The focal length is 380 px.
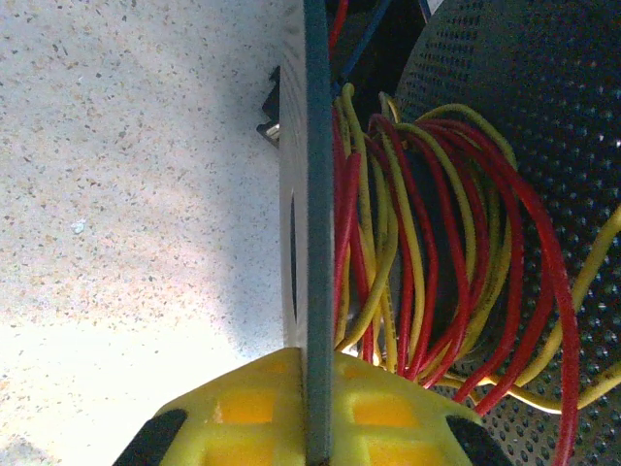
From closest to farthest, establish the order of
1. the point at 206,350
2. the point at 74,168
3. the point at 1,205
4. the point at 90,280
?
the point at 1,205 → the point at 74,168 → the point at 90,280 → the point at 206,350

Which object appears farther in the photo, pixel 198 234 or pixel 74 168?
pixel 198 234

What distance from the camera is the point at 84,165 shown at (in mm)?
251

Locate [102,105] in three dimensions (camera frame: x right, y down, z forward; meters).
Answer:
(-0.137, -0.084, 0.247)

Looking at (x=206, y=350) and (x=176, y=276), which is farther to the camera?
(x=206, y=350)

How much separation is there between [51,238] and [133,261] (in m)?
0.061

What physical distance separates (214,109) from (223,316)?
0.202 m

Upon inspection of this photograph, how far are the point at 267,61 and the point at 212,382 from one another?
1.017 feet

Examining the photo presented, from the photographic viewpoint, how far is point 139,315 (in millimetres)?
316

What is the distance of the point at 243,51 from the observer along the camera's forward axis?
30.7 cm

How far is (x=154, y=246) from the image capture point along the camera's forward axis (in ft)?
1.004

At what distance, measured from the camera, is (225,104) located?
0.312 meters

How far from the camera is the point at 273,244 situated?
40.4 cm

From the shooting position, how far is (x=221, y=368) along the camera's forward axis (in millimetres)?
407

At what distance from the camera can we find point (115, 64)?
0.803 ft

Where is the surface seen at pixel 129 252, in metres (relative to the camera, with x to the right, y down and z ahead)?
(-0.141, 0.016, 0.292)

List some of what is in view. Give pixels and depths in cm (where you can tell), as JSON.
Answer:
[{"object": "spool", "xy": [309, 194], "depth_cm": 5.3}, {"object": "cables", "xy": [427, 263]}, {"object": "table", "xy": [127, 194], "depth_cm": 27.7}]
